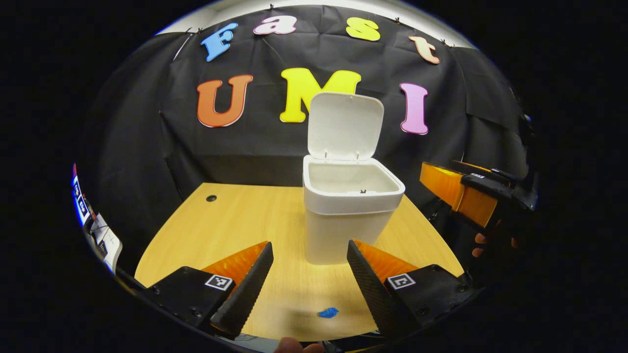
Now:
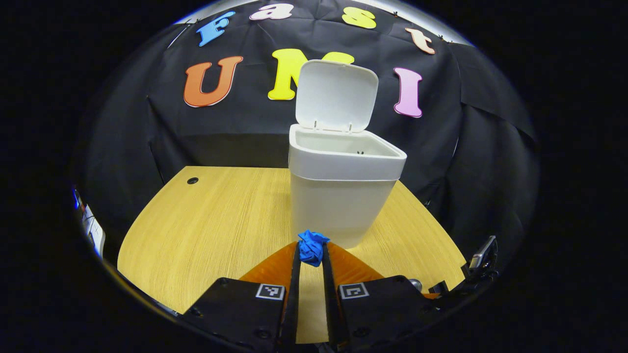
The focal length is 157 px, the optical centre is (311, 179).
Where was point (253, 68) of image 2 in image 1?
[264, 88]
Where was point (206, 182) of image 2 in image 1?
[224, 200]
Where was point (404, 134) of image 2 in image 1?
[410, 151]
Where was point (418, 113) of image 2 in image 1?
[424, 130]
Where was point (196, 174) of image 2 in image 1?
[213, 191]
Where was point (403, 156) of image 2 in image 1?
[402, 189]
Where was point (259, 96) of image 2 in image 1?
[271, 117]
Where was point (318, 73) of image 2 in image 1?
[328, 105]
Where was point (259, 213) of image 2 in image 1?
[276, 231]
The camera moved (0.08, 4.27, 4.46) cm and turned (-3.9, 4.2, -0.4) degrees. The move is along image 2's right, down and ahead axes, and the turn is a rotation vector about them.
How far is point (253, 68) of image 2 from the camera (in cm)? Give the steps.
Same point in image 1: (264, 88)
Lens distortion: too large to triangulate
Estimated depth: about 42.5 cm
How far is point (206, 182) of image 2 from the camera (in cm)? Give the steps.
Same point in image 1: (224, 200)
Lens distortion: too large to triangulate
Estimated depth: about 49.6 cm
